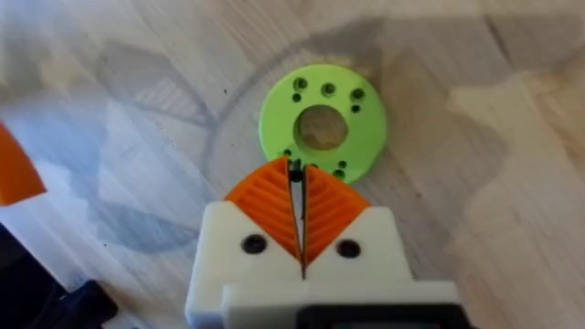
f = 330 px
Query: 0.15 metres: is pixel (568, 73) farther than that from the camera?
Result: Yes
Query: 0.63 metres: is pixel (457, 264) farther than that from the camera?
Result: No
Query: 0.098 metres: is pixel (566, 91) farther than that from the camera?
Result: Yes
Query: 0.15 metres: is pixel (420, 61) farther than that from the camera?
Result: Yes
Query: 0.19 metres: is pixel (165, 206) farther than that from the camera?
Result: Yes
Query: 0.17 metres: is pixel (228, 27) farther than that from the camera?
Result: Yes
